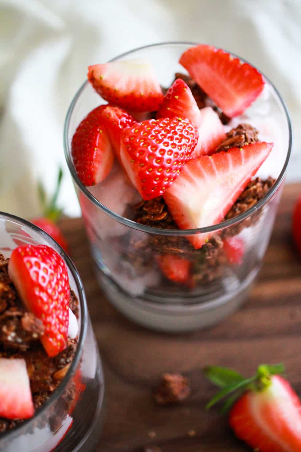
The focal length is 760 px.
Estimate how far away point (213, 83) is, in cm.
28.7
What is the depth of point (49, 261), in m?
0.240
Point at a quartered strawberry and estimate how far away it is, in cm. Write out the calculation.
Pixel: (43, 291)
Edges: (29, 245), (62, 350)
Size in the image = sqrt((62 - 29)**2 + (350 - 245)**2) = 110 px
Physical size ~ 3.4 cm
Distance from the camera = focal length * physical size / size in the image = 760 * 3.4 / 110 = 23.5 cm
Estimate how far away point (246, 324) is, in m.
0.333
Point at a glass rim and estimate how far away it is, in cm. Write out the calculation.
Pixel: (173, 231)
Edges: (65, 149), (283, 178)
Size in the image = sqrt((283 - 65)**2 + (178 - 149)**2) = 220 px
Physical size ~ 7.6 cm
Distance from the camera = focal length * physical size / size in the image = 760 * 7.6 / 220 = 26.3 cm
